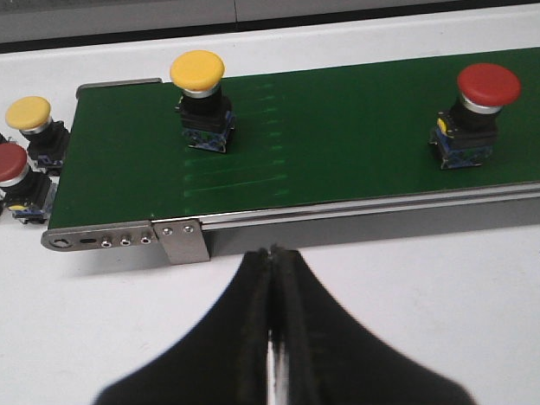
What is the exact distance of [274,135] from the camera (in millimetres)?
354

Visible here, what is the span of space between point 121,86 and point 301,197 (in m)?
0.204

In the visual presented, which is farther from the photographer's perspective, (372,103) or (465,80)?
(372,103)

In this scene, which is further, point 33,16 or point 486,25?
point 486,25

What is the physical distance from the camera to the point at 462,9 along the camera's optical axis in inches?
22.03

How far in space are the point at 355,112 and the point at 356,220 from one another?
0.097 meters

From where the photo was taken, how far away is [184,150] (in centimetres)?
34.8

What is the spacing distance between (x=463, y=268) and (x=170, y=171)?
25.4 centimetres

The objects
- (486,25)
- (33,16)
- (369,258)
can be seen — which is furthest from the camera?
(486,25)

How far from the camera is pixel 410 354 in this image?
324 mm

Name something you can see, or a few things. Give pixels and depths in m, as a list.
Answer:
- red button (15, 180): 0.340 m
- yellow button (201, 99): 0.303 m

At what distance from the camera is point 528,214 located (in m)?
0.386

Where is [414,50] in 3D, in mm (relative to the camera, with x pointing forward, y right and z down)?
(513, 177, -185)

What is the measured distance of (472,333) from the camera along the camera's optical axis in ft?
1.083

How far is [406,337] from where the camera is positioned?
0.330m

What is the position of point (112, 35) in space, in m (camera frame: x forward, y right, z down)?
(0.535, -0.200, -0.212)

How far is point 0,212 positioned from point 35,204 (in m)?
0.060

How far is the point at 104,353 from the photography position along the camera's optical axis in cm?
33.0
